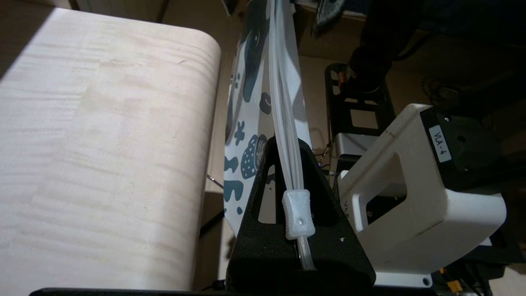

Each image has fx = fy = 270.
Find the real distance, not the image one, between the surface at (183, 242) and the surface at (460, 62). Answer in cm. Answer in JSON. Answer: {"result_cm": 187.6}
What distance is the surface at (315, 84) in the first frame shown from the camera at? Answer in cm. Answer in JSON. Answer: {"result_cm": 142.6}
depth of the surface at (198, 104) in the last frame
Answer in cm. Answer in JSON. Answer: {"result_cm": 30.5}
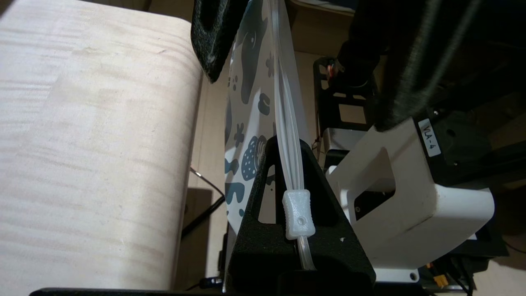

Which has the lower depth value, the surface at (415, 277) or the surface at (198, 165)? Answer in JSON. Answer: {"result": "surface at (415, 277)"}
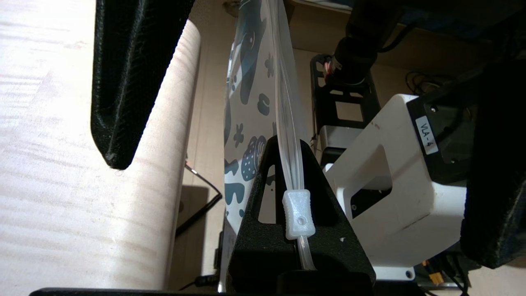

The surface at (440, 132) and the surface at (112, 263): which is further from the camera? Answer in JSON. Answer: {"result": "surface at (440, 132)"}
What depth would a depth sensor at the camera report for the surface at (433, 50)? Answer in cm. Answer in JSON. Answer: {"result_cm": 152.3}
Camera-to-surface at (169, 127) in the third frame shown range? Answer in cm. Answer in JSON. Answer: {"result_cm": 26.3}
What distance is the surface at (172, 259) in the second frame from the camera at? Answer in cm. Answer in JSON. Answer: {"result_cm": 22.5}
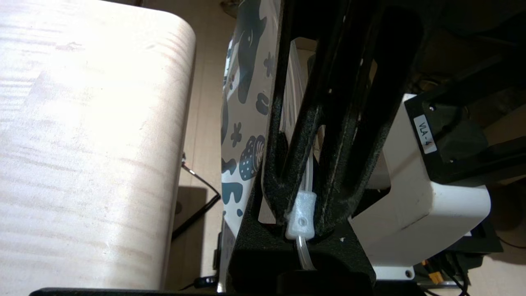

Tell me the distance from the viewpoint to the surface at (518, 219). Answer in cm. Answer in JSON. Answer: {"result_cm": 134.0}
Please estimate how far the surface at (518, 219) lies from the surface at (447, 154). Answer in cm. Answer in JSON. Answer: {"result_cm": 162.8}
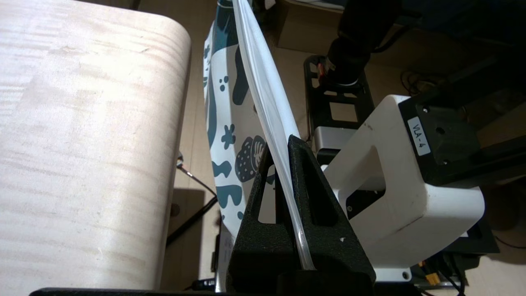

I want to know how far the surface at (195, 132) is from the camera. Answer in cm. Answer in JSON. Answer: {"result_cm": 119.8}
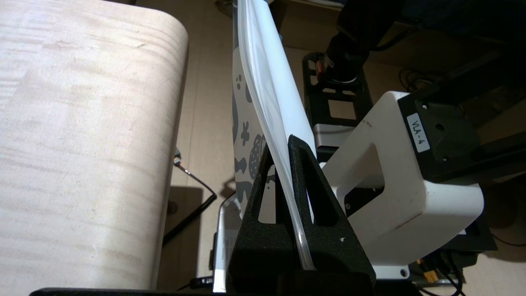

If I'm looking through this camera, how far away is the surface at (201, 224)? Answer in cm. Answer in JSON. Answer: {"result_cm": 96.2}
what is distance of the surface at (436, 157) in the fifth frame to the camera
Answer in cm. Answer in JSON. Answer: {"result_cm": 22.9}
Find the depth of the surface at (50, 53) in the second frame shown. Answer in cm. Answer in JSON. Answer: {"result_cm": 27.4}
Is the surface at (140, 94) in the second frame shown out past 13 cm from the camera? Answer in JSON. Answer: {"result": true}
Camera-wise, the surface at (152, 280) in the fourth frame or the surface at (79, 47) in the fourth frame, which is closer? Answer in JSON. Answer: {"result": "surface at (152, 280) in the fourth frame"}
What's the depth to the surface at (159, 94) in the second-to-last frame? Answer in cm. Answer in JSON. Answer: {"result_cm": 27.6}
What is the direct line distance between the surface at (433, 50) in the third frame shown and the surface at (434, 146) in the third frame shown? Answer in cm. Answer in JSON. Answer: {"result_cm": 163.8}
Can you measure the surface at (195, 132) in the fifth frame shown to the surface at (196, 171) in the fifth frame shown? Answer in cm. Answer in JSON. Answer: {"result_cm": 20.6}
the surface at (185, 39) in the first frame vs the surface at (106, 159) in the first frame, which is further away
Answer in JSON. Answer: {"result": "surface at (185, 39) in the first frame"}
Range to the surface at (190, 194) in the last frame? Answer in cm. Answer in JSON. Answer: {"result_cm": 100.3}
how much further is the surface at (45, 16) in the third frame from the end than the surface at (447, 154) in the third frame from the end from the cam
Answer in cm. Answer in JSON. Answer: {"result_cm": 5.8}
